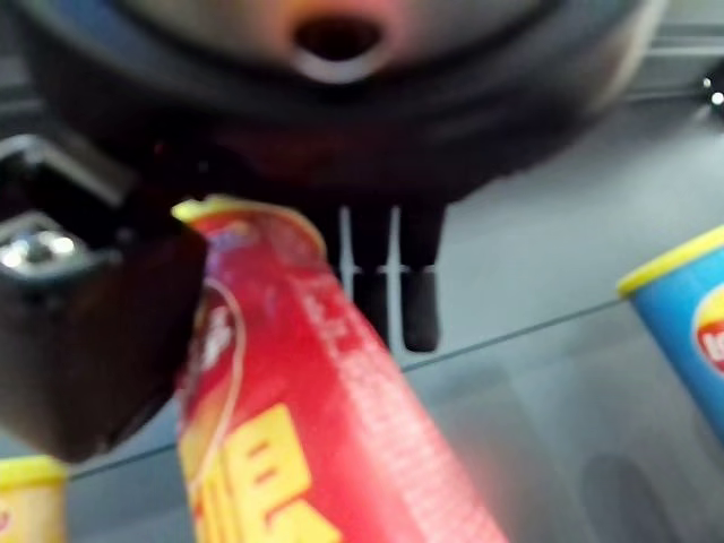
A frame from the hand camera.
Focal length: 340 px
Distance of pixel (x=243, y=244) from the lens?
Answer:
0.082 m
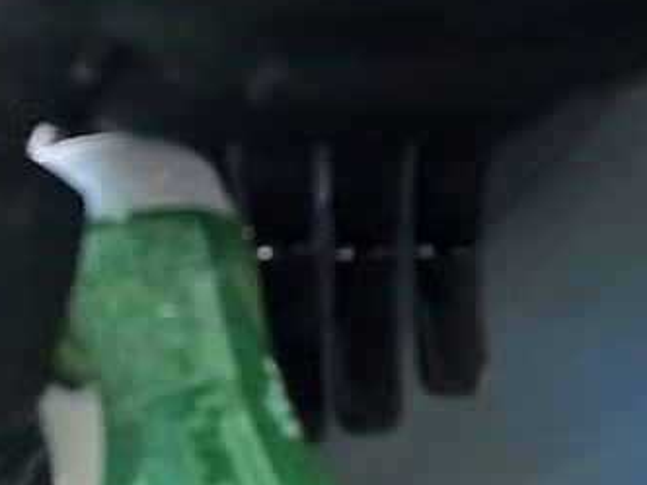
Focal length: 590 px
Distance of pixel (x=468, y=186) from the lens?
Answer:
0.101 m
